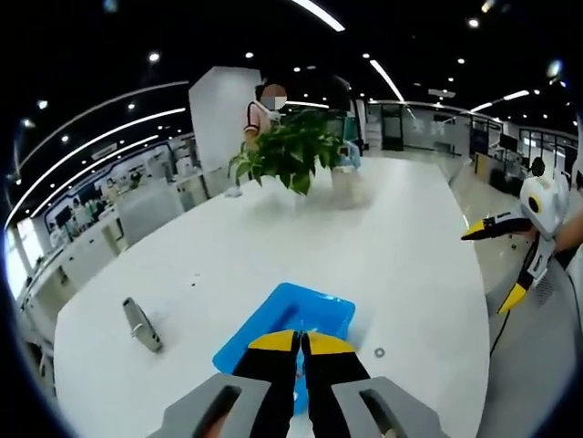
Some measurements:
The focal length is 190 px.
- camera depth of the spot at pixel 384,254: 0.402 metres
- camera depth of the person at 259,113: 1.144 metres
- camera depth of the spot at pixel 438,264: 0.340 metres
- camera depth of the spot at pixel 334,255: 0.424 metres
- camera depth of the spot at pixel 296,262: 0.424 metres
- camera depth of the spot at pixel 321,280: 0.366 metres
